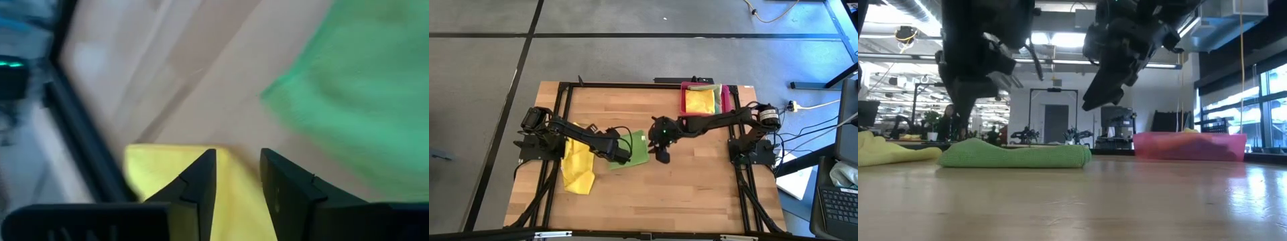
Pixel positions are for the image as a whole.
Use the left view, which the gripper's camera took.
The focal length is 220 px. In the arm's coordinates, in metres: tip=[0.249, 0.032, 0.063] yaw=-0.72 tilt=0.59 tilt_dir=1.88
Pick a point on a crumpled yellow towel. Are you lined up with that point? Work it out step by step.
Crumpled yellow towel: pixel (167, 167)
Spot straight below the gripper: (277, 140)
Error right in the picture ≈ -0.122 m
Error up in the picture ≈ -0.039 m
Picture right, in the arm's axes = (cos(yaw), sin(yaw)) = (cos(-0.72), sin(-0.72)) = (0.752, -0.659)
Picture up, in the arm's axes = (-sin(yaw), cos(yaw)) = (0.659, 0.752)
Move = error right × picture right + error up × picture up = -0.122 × (0.752, -0.659) + (-0.039) × (0.659, 0.752) = (-0.117, 0.051) m
Target = tip + move = (0.249, 0.032) + (-0.117, 0.051) = (0.132, 0.083) m
Distance to move = √((-0.117)² + 0.051²) = 0.128 m
Lined up (within 0.02 m)? 0.128 ≥ 0.02, so no
